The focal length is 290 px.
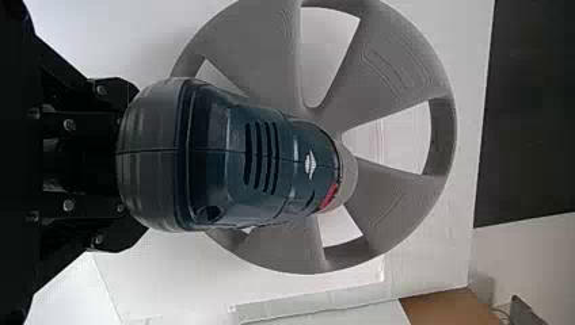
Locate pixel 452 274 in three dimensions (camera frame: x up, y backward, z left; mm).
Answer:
(-448, -1183, -674)

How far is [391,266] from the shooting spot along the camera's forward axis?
44.62 inches

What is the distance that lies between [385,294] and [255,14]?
3.980 ft

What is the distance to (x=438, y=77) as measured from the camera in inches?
9.82

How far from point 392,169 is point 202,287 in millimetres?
311

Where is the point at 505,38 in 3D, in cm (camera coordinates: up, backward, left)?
(41.7, -95.9, -72.2)

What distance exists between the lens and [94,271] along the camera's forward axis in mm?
383

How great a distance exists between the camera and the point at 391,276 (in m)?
1.150

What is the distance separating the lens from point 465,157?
1032 mm

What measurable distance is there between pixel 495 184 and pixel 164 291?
123.8cm

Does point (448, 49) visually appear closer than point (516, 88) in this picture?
Yes

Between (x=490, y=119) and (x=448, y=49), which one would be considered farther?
(x=490, y=119)

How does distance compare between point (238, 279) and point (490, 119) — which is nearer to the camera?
point (238, 279)

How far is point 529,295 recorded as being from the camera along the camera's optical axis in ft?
4.464

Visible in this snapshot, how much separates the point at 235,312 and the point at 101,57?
3.433ft

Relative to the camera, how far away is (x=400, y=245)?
1.109m

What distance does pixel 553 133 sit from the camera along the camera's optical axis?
110.3 cm
